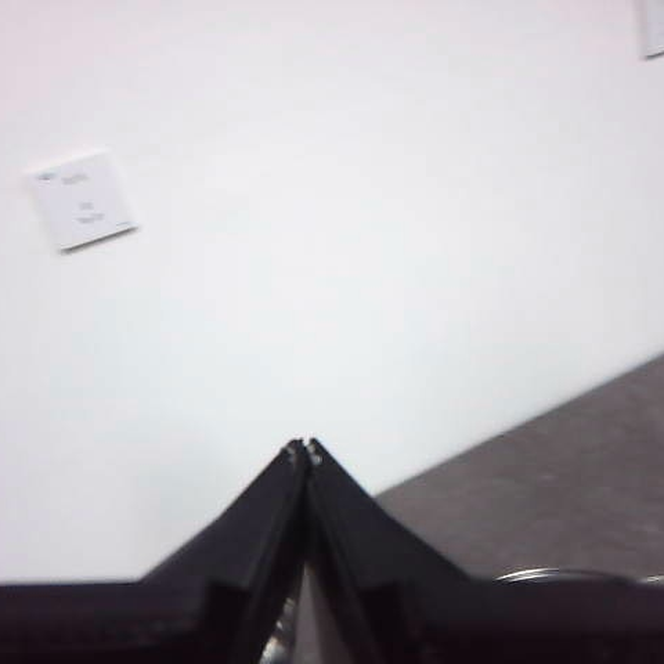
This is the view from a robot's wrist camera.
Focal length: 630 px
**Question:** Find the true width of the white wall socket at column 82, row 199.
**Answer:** 8.9 centimeters.

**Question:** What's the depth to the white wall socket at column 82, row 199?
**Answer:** 68.5 centimeters.

